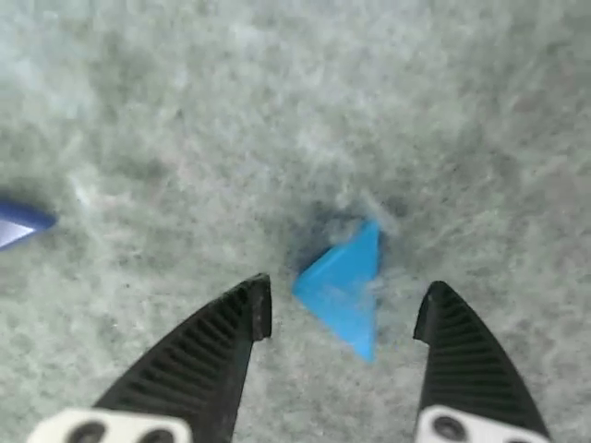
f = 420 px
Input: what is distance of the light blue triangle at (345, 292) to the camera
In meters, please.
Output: Around 0.124 meters
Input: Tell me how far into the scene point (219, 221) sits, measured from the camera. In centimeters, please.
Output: Around 12.1 centimeters
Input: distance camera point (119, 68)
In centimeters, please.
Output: Around 10.5 centimeters
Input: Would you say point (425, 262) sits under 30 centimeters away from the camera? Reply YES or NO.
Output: YES
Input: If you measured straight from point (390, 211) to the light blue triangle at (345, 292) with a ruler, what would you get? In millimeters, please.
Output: Around 27 millimeters
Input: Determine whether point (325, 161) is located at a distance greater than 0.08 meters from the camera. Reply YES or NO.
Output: YES
